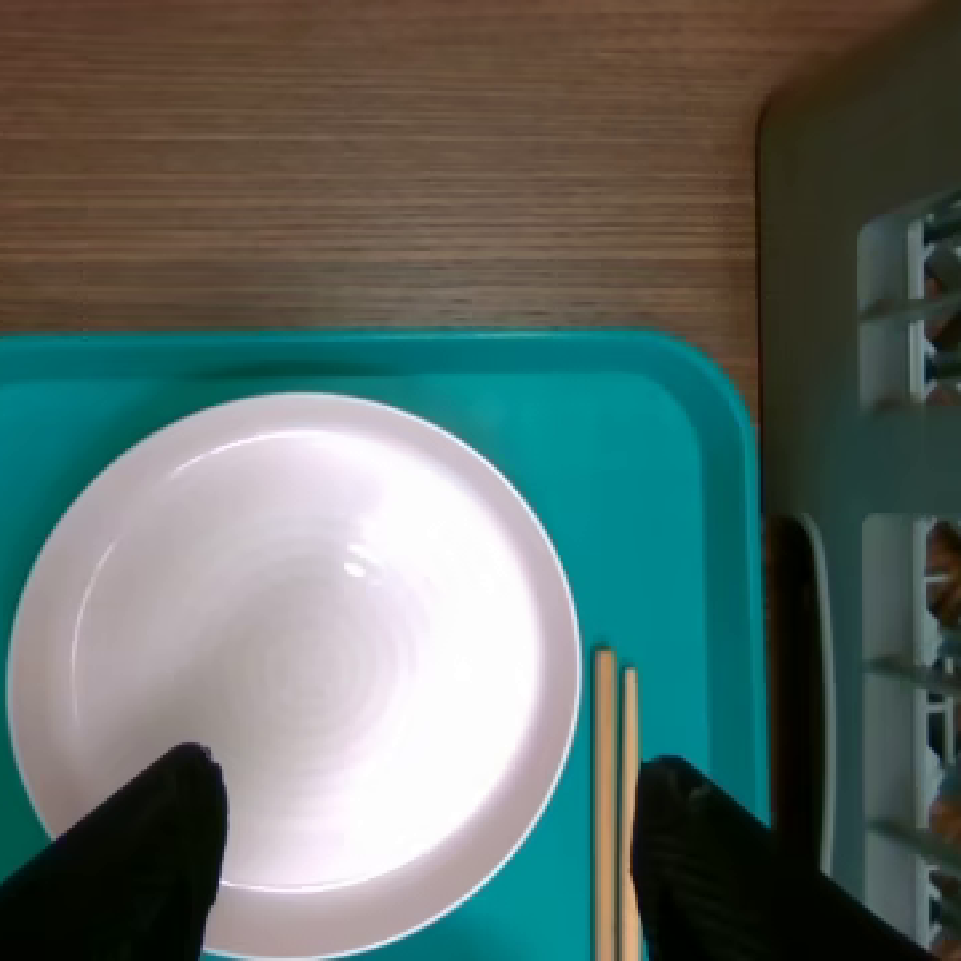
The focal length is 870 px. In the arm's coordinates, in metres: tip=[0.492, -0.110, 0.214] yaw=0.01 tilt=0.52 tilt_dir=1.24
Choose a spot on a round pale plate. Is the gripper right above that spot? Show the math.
Round pale plate: at (297, 601)
Going straight down, the gripper lands at: (315, 596)
Gap right in the image ~ -0.006 m
Gap up in the image ~ -0.002 m
Image right, in the arm's axes = (cos(yaw), sin(yaw)) = (cos(0.01), sin(0.01)) = (1.000, 0.010)
Image up, in the arm's axes = (-sin(yaw), cos(yaw)) = (-0.010, 1.000)
Move = gap right * image right + gap up * image up = -0.006 * (1.000, 0.010) + (-0.002) * (-0.010, 1.000) = (-0.006, -0.002) m
Target = tip + move = (0.492, -0.110) + (-0.006, -0.002) = (0.486, -0.112) m
Distance to move = sqrt((-0.006)**2 + (-0.002)**2) = 0.006 m
Lined up (within 0.02 m)? 0.006 < 0.02, so yes
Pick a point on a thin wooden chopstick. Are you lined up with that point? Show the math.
Thin wooden chopstick: at (628, 684)
Going straight down, the gripper lands at: (315, 596)
Gap right in the image ~ 0.114 m
Gap up in the image ~ -0.033 m
Image right, in the arm's axes = (cos(yaw), sin(yaw)) = (cos(0.01), sin(0.01)) = (1.000, 0.010)
Image up, in the arm's axes = (-sin(yaw), cos(yaw)) = (-0.010, 1.000)
Move = gap right * image right + gap up * image up = 0.114 * (1.000, 0.010) + (-0.033) * (-0.010, 1.000) = (0.114, -0.032) m
Target = tip + move = (0.492, -0.110) + (0.114, -0.032) = (0.606, -0.142) m
Distance to move = sqrt(0.114**2 + (-0.032)**2) = 0.118 m
Lined up (within 0.02 m)? 0.118 >= 0.02, so no
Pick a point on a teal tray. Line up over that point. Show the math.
Teal tray: at (604, 415)
Going straight down, the gripper lands at: (315, 596)
Gap right in the image ~ 0.105 m
Gap up in the image ~ 0.066 m
Image right, in the arm's axes = (cos(yaw), sin(yaw)) = (cos(0.01), sin(0.01)) = (1.000, 0.010)
Image up, in the arm's axes = (-sin(yaw), cos(yaw)) = (-0.010, 1.000)
Move = gap right * image right + gap up * image up = 0.105 * (1.000, 0.010) + 0.066 * (-0.010, 1.000) = (0.104, 0.067) m
Target = tip + move = (0.492, -0.110) + (0.104, 0.067) = (0.596, -0.043) m
Distance to move = sqrt(0.104**2 + 0.067**2) = 0.124 m
Already lined up (within 0.02 m)? 0.124 >= 0.02, so no
